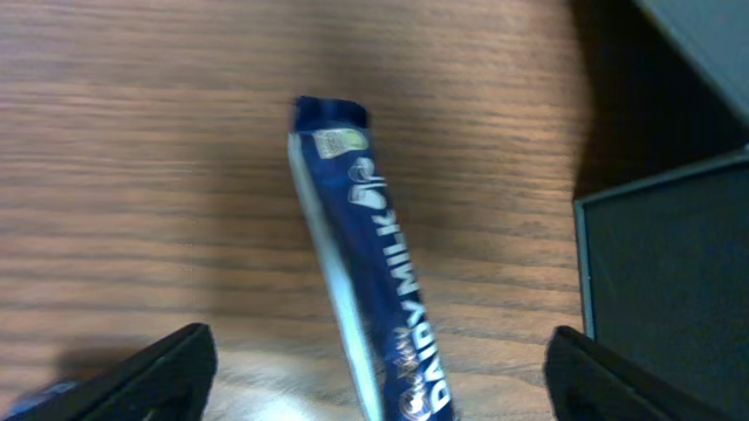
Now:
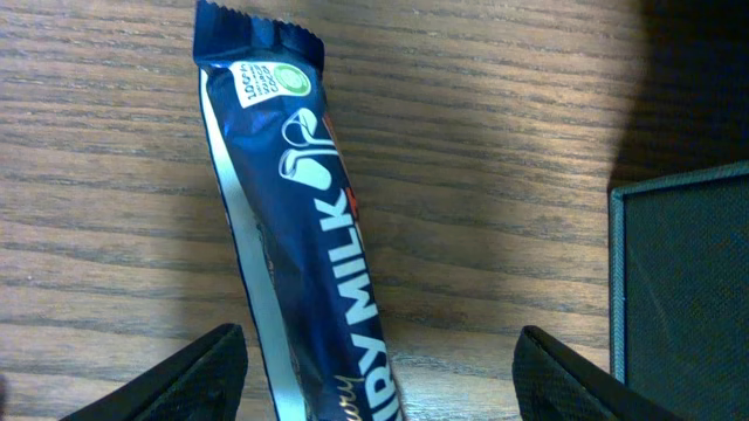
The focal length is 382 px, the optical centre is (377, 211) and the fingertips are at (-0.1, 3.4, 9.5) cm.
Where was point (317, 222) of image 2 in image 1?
[374, 230]
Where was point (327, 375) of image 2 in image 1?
[387, 329]
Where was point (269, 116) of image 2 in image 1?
[340, 164]
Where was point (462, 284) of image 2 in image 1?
[472, 273]
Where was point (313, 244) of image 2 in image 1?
[372, 245]
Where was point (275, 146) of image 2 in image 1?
[345, 183]
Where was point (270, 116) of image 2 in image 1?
[341, 164]
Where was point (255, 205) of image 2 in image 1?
[333, 220]
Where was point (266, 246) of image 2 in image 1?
[340, 247]
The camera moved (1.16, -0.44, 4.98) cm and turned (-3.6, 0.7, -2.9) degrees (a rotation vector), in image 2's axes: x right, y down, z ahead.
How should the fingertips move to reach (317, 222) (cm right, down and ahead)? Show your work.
In image 1: (374, 230)
Lens distortion: small
Corrected for the turn = (374, 230) rotated by (3.6, -0.7, 2.9) degrees = (369, 206)
Disparity in x = 369 - 317 = 52 px
Pixels from centre = 369 - 377 = -8 px
Depth = (focal length × move right - pixels from centre × move ahead) / disparity = (382 × 1.16 - (-8) × 4.98) / 52 = (443.12 - (-39.84)) / 52 = 482.96 / 52 = 9.3 cm
Right of the camera = (x - centre x) × depth / focal length = (317 - 377) × 9.3 / 382 = -1.5 cm
Down from the camera = (y - centre y) × depth / focal length = (222 - 211) × 9.3 / 382 = 0.3 cm
Offset = (right, down, depth) - fingertips = (-1.5, 0.3, 9.3) - (-0.1, 3.4, 9.5) = (-1.4, -3.1, -0.2) cm
Would the fingertips close on that exact spot? no
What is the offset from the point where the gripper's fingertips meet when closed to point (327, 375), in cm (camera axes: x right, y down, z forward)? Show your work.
In image 1: (387, 329)
Lens distortion: small
Corrected for the turn = (387, 329) rotated by (3.6, -0.7, 2.9) degrees = (377, 303)
Disparity in y = 303 - 375 = -72 px
Pixels from centre = 303 - 211 = 92 px
Depth = (focal length × move down - pixels from centre × move ahead) / disparity = (382 × (-0.44) - 92 × 4.98) / (-72) = (-168.08 - 458.16) / (-72) = -626.24 / (-72) = 8.7 cm
Right of the camera = (x - centre x) × depth / focal length = (327 - 377) × 8.7 / 382 = -1.1 cm
Down from the camera = (y - centre y) × depth / focal length = (375 - 211) × 8.7 / 382 = 3.7 cm
Offset = (right, down, depth) - fingertips = (-1.1, 3.7, 8.7) - (-0.1, 3.4, 9.5) = (-1.0, 0.3, -0.8) cm
Would the fingertips close on that exact spot? yes
